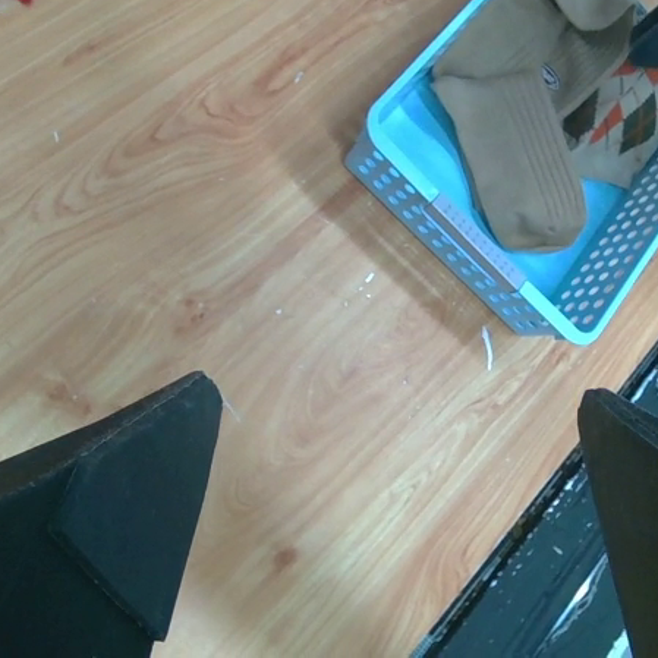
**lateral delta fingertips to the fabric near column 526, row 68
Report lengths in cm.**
9.3 right

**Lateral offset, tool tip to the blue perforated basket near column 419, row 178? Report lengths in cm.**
1.0 right

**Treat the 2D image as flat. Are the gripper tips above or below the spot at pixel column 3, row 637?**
above

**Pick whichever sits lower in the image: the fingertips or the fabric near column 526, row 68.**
the fingertips

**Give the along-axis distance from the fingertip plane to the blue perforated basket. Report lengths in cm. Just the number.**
22.9

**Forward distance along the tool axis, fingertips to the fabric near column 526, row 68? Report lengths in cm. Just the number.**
37.9

